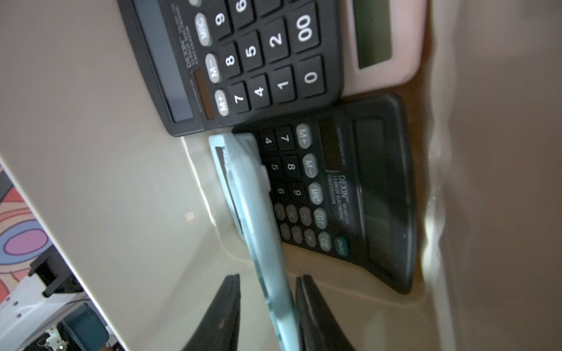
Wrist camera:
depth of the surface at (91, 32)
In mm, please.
127 mm

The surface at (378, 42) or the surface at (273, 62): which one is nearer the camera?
The surface at (378, 42)

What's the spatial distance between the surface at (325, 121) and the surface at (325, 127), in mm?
4 mm

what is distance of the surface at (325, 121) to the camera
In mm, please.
114 mm

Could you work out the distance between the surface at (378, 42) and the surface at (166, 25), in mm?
134 mm

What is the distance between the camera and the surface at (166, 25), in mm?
134 mm

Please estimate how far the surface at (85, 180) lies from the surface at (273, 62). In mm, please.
139 mm

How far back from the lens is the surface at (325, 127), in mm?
116 mm

